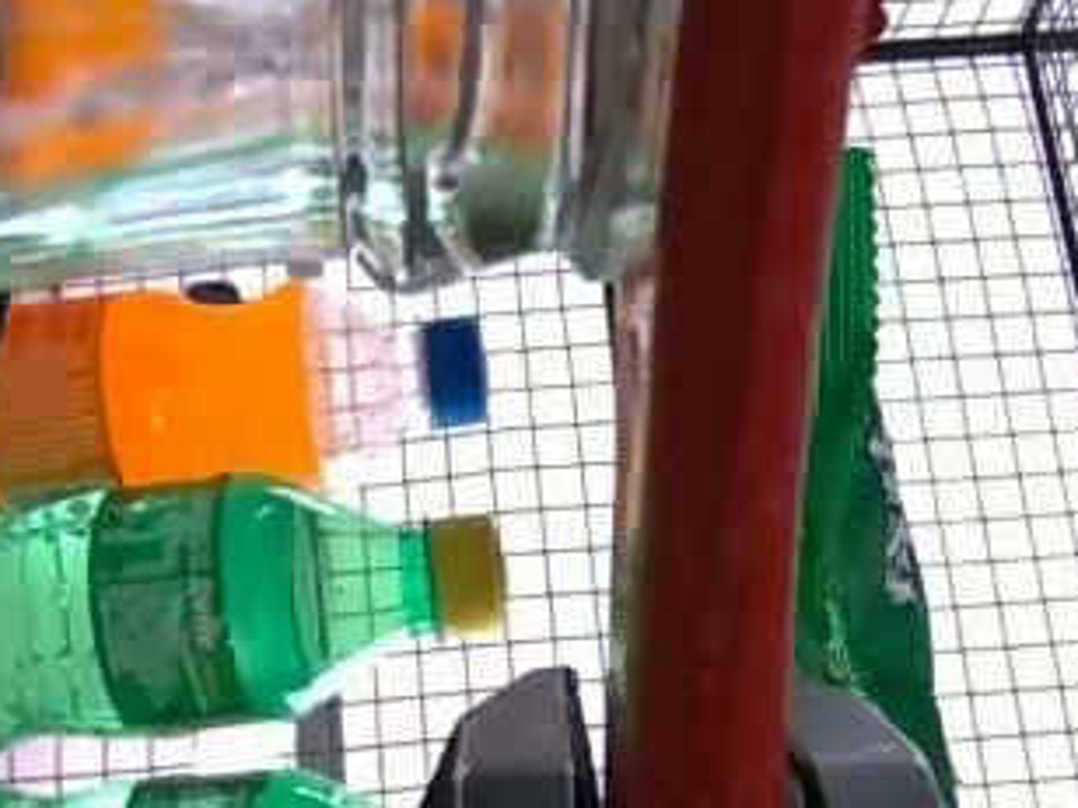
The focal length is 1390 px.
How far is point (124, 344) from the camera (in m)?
0.348
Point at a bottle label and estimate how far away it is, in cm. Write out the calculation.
Location: (159, 603)
Edge pixels: (147, 496), (179, 721)
Span in pixels = sqrt((179 - 147)^2 + (721 - 496)^2) = 227 px
Physical span: about 5.3 cm
Distance = focal length * physical span / span in pixels = 1390 * 5.3 / 227 = 32.5 cm
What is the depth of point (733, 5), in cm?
5.5
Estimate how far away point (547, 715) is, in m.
0.085
